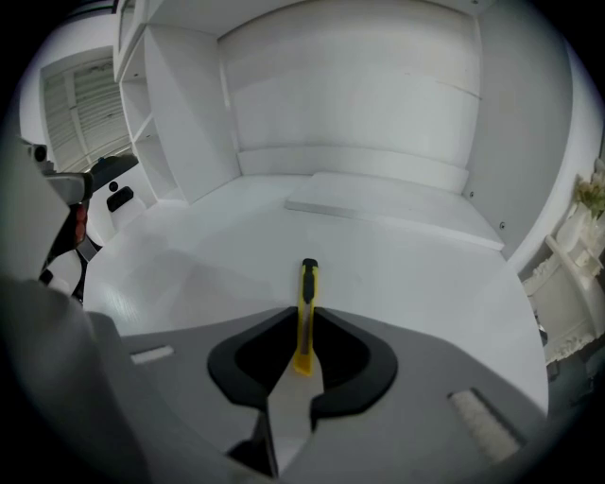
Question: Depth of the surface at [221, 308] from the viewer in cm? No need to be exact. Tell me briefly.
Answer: Maybe 12 centimetres.

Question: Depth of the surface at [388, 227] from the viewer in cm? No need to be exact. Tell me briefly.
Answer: Maybe 20 centimetres.

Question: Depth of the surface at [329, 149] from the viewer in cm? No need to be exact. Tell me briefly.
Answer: Maybe 33 centimetres.

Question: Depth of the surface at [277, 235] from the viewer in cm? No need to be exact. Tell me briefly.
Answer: Maybe 20 centimetres.

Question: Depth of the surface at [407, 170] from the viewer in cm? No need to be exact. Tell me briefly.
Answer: Maybe 29 centimetres.

